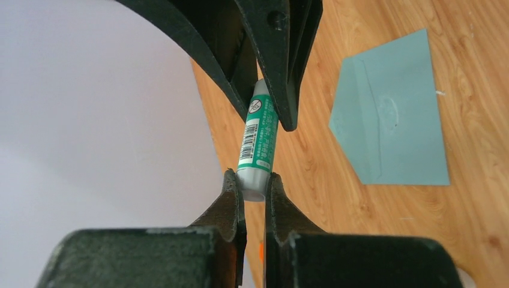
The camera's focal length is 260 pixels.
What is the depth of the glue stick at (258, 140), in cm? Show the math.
Real size ≈ 1.8 cm
Opposite edges: (243, 138), (275, 143)
Size in pixels = √((275 − 243)² + (143 − 138)²) = 32 px
Depth = focal length × real size / size in pixels = 260 × 1.8 / 32 = 14.6 cm
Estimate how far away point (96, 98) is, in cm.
66.6
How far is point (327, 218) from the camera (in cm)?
52.4
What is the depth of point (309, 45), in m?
0.158
